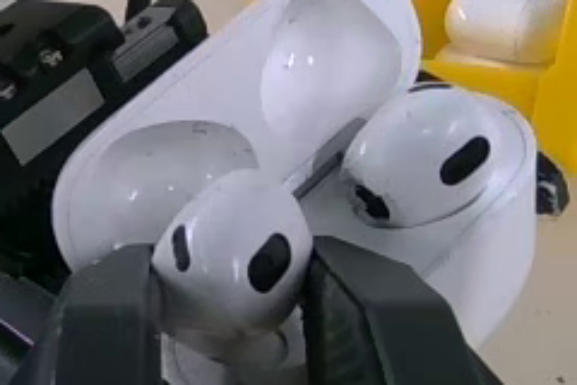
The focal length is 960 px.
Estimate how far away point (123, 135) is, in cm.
12.3
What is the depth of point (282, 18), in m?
0.130
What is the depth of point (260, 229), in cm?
9.4
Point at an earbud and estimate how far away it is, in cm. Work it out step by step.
Pixel: (419, 162)
Opposite edges: (344, 156), (491, 156)
Size in pixels = 491 − 344 = 147 px
Physical size ≈ 1.8 cm
Distance = focal length × physical size ÷ size in pixels = 960 × 1.8 ÷ 147 = 11.8 cm
